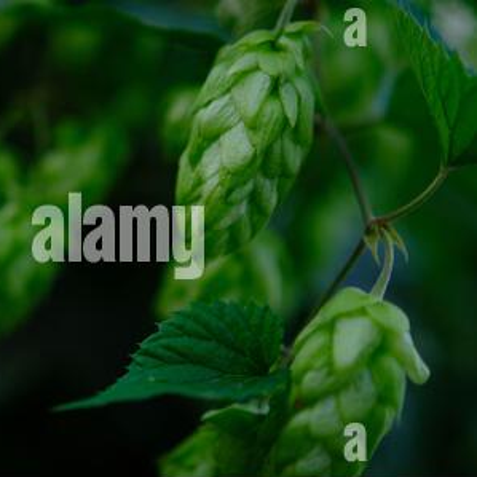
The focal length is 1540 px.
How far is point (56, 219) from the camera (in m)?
0.346
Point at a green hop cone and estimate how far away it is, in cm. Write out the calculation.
Position in the image: (248, 134)
Edges: (211, 256), (287, 26)
Span in the image = √((287 − 211)² + (256 − 26)²) = 242 px
Real span ≈ 4.2 cm
Distance from the camera = focal length × real span / span in the image = 1540 × 4.2 / 242 = 26.7 cm
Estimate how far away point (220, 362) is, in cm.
26.2
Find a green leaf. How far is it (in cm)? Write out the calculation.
Position in the image: (203, 358)
Edges: (59, 407), (281, 335)
Span in the image = √((281 − 59)² + (407 − 335)²) = 233 px
Real span ≈ 4.0 cm
Distance from the camera = focal length × real span / span in the image = 1540 × 4.0 / 233 = 26.4 cm
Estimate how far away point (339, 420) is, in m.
0.248
